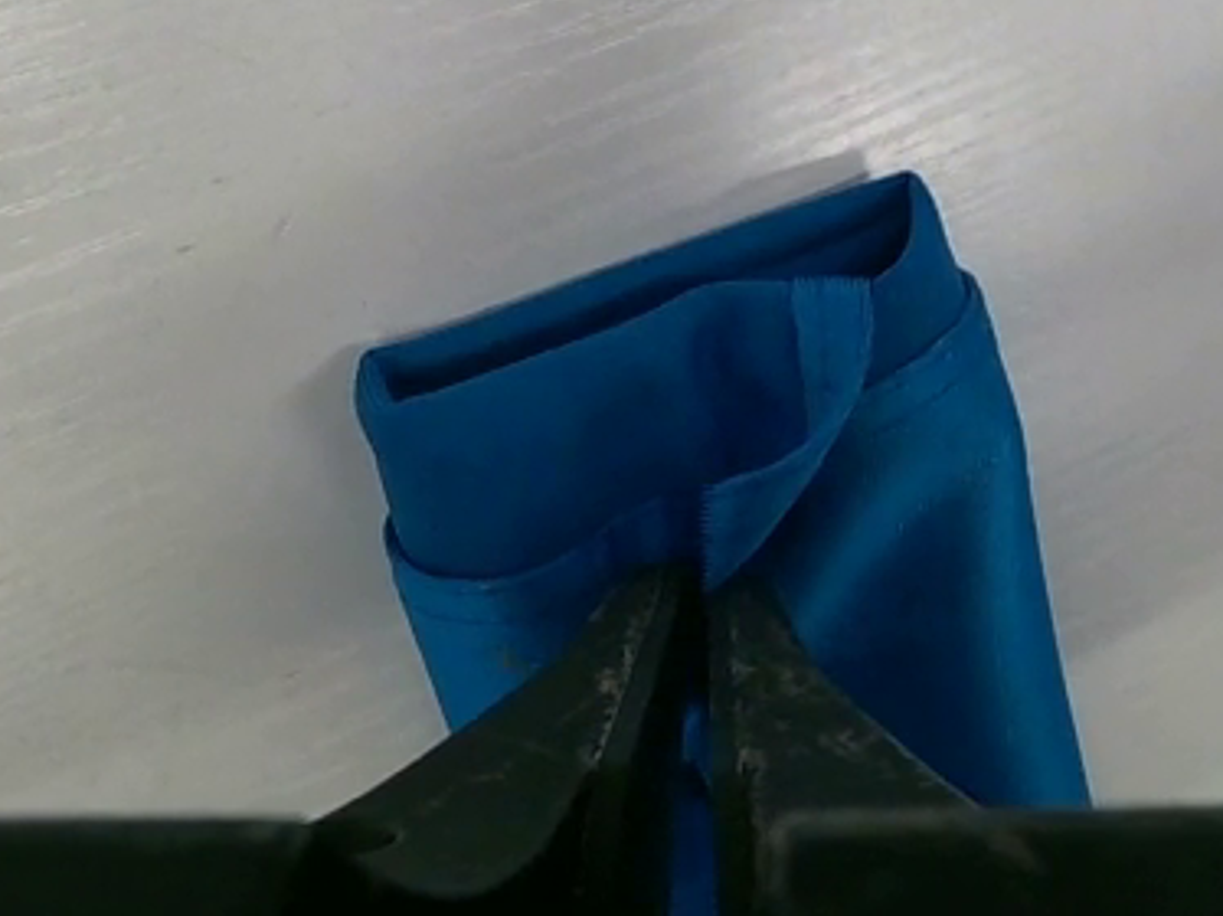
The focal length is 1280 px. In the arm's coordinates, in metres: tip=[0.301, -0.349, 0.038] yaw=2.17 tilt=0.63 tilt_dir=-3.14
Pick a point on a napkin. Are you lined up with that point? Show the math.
Napkin: pixel (776, 384)
Going straight down, the gripper lands at: (634, 510)
Error right in the image: about 0.013 m
Error up in the image: about 0.021 m
Image right, in the arm's axes = (cos(yaw), sin(yaw)) = (cos(2.17), sin(2.17)) = (-0.564, 0.826)
Image up, in the arm's axes = (-sin(yaw), cos(yaw)) = (-0.826, -0.564)
Move = error right * image right + error up * image up = 0.013 * (-0.564, 0.826) + 0.021 * (-0.826, -0.564) = (-0.025, -0.001) m
New position = tip + move = (0.301, -0.349) + (-0.025, -0.001) = (0.276, -0.350) m
Length of the move = sqrt((-0.025)^2 + (-0.001)^2) = 0.025 m
Lined up (within 0.02 m)? 0.025 >= 0.02, so no
